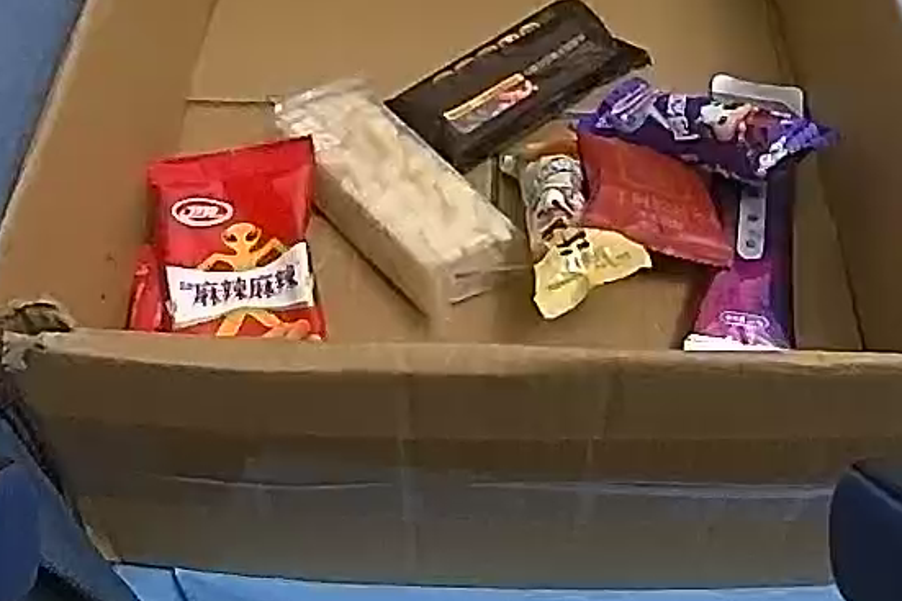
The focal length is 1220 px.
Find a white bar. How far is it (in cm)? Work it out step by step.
Position in the image: (403, 190)
Edges: (346, 236), (432, 151)
Apparent span = √((432 − 346)² + (236 − 151)²) = 121 px
Real span ≈ 4.6 cm
Depth = focal length × real span ÷ apparent span = 1220 × 4.6 ÷ 121 = 46.4 cm
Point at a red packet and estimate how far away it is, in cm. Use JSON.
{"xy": [238, 261], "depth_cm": 44.2}
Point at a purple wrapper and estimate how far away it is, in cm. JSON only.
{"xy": [714, 128], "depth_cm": 45.4}
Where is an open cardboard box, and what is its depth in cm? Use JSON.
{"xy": [473, 406], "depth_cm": 31.9}
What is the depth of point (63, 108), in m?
0.385
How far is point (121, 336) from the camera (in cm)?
31.6
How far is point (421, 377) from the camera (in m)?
0.311
